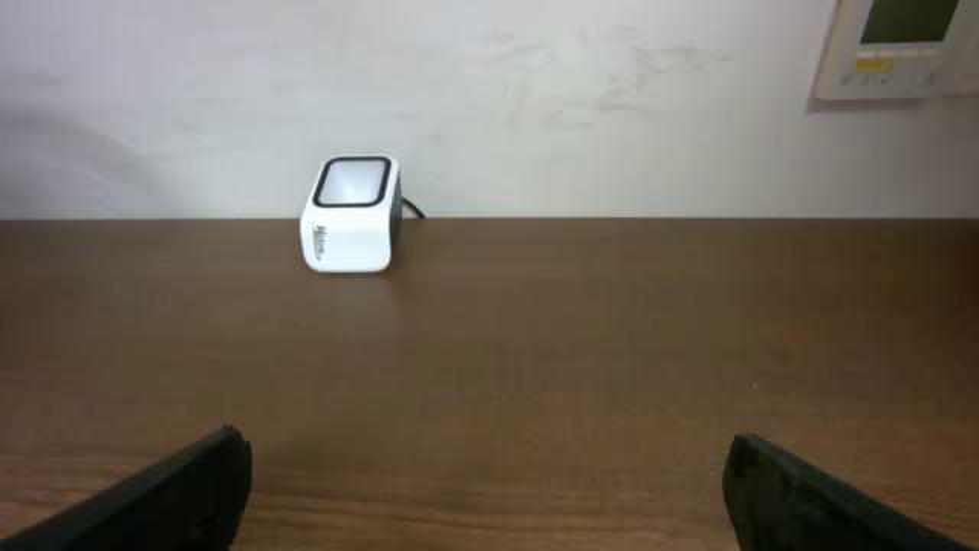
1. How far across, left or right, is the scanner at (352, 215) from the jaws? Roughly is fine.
133mm left, more or less.
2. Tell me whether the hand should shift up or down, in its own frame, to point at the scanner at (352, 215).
Go down.
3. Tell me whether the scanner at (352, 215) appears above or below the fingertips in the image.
In the image, the scanner at (352, 215) is above the fingertips.
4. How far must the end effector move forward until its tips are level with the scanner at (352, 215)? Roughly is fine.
393mm along the approach axis.
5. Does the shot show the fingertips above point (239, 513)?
Yes.
